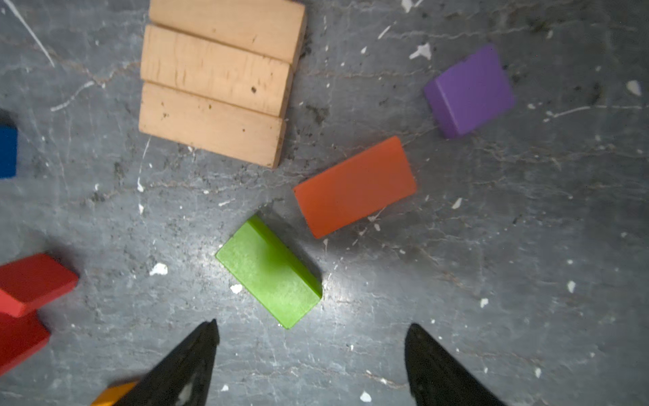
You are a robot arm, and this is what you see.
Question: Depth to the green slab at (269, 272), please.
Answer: 129mm.

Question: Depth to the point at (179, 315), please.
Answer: 153mm.

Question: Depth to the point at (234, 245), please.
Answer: 128mm.

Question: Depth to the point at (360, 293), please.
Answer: 144mm.

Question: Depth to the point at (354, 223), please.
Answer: 137mm.

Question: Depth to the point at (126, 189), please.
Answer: 141mm.

